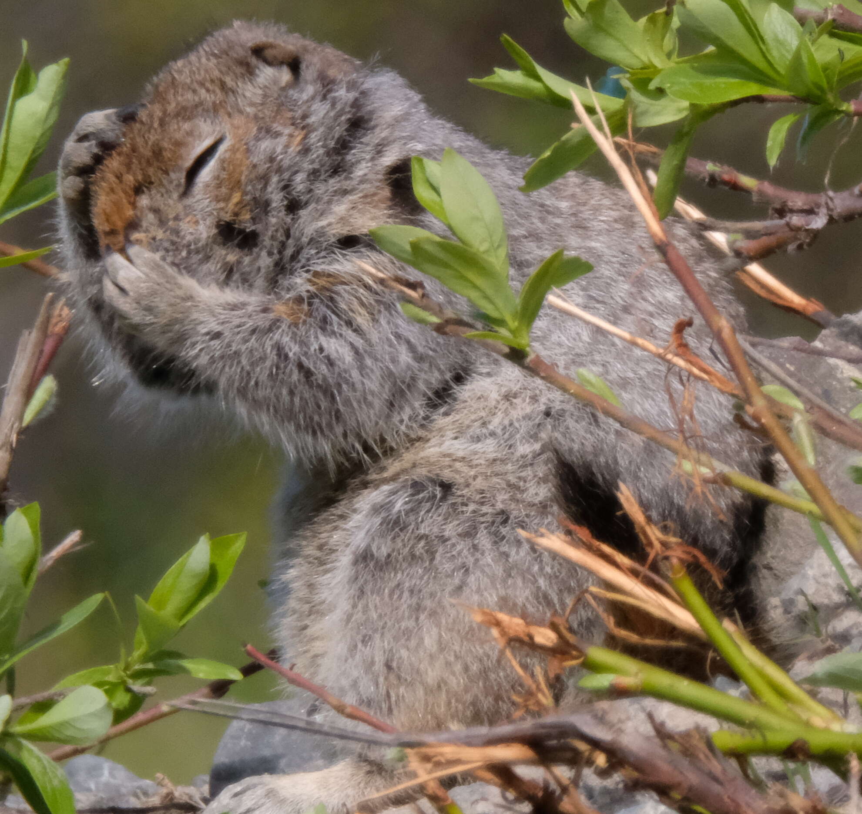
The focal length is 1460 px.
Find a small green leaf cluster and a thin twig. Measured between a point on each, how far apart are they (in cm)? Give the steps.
Small green leaf cluster: pixel (472, 251), depth ≈ 23.5 cm
Thin twig: pixel (157, 713), depth ≈ 29.9 cm
Gap across the image ≈ 10.8 cm
Depth gap = 29.9 − 23.5 = 6.4 cm
Total distance = √(gap across the image² + depth gap²) = √(10.8² + 6.4²) = 12.6 cm
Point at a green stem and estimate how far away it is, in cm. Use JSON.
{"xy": [686, 692], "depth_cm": 21.4}
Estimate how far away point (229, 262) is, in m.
0.364
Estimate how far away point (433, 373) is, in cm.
35.9
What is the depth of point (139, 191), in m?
0.347
